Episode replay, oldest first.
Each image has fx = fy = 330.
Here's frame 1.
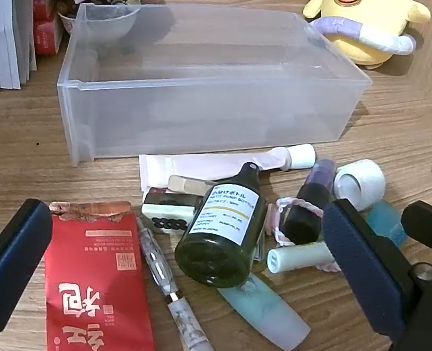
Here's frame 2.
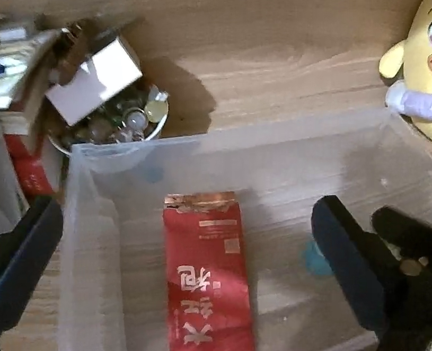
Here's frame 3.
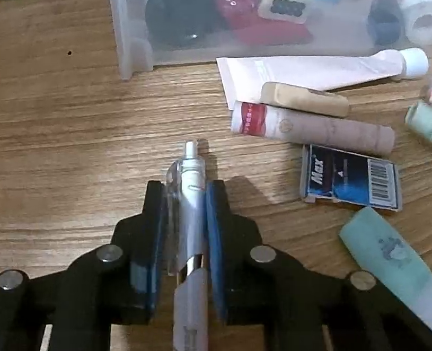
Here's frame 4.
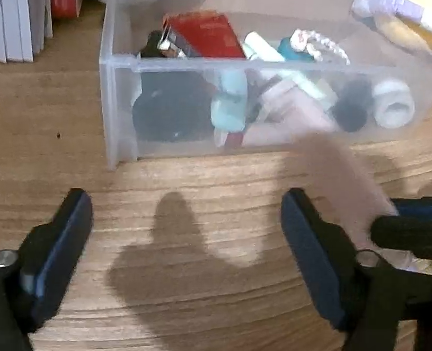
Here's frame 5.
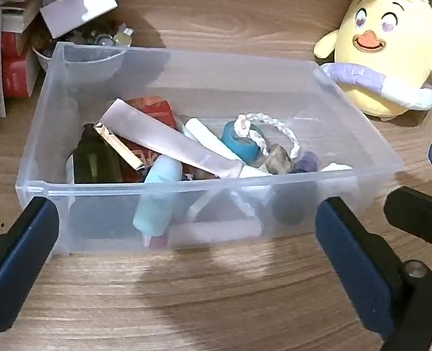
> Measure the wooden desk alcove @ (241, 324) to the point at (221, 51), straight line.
346mm
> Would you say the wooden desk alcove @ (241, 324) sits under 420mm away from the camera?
Yes
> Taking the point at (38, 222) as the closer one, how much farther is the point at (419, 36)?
229mm
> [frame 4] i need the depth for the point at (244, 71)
150mm
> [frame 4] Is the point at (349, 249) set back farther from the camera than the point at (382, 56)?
No
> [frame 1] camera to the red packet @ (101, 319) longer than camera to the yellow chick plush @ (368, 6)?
No
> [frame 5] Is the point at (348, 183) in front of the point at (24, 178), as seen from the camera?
No
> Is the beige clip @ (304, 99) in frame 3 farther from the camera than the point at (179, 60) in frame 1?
No
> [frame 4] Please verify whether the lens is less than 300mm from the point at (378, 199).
Yes
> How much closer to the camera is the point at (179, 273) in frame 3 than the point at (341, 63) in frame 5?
262mm
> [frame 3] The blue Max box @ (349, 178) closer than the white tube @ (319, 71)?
Yes
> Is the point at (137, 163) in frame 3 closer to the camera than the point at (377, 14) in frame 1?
Yes
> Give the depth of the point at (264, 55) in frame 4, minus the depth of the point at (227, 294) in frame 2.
55mm
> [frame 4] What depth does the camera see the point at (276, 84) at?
164mm
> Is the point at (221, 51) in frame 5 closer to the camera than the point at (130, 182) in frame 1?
No
